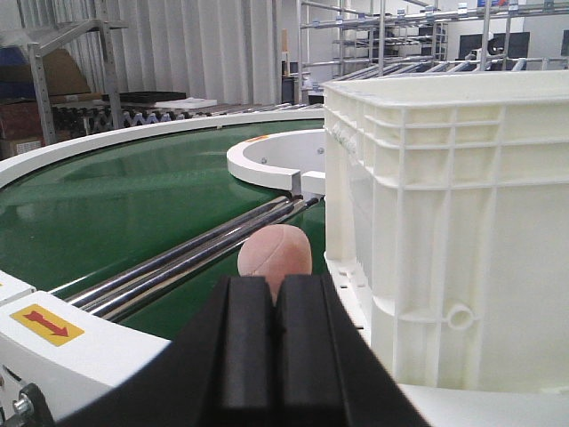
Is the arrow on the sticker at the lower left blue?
No, the arrow is red.
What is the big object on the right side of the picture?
It is a cream-coloured plastic crate or bin.
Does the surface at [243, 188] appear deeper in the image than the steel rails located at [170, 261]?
Yes
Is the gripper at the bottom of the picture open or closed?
The gripper looks closed, with its dark fingers together or nearly so.
